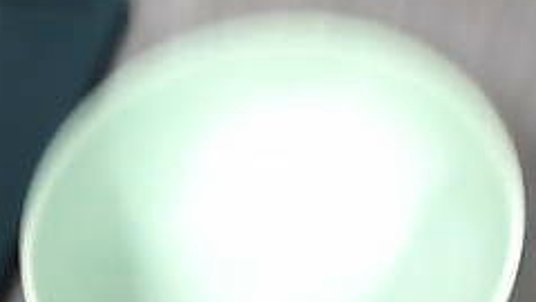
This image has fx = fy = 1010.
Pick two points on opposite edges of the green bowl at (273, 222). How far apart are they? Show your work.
Real span ≈ 13.4 cm
Edge pixels: (23, 236), (521, 236)
Span in pixels = 521 - 23 = 498 px
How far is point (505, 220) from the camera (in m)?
0.26
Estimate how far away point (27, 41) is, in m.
0.39
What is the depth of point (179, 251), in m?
0.34
